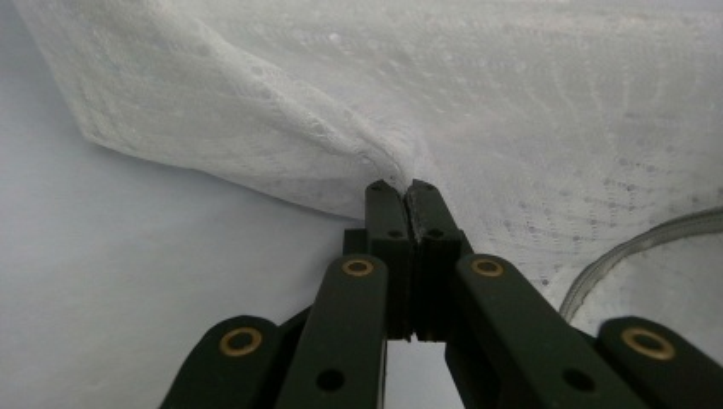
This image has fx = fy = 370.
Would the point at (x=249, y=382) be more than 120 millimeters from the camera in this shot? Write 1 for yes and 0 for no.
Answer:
0
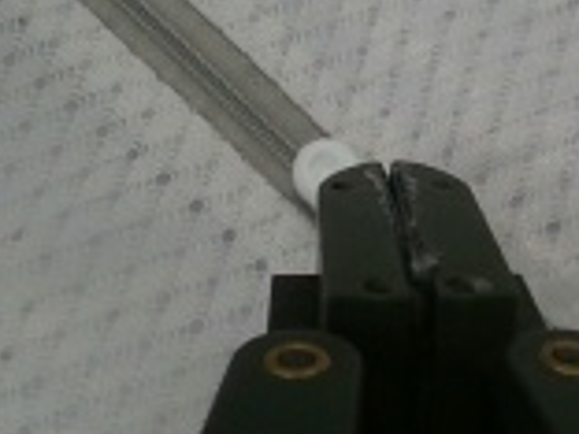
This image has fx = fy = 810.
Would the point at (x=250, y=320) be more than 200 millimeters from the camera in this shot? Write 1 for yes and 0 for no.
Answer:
0
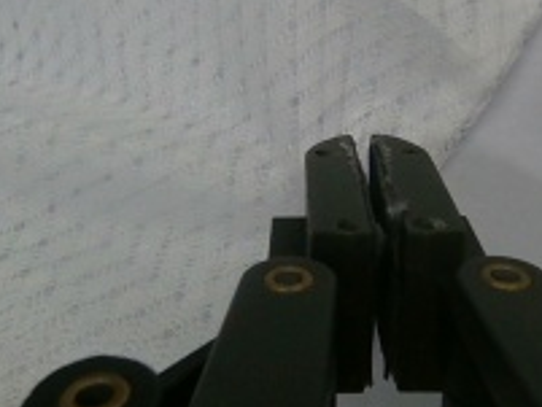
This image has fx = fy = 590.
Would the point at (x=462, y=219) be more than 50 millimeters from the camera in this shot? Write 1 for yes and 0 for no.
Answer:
1
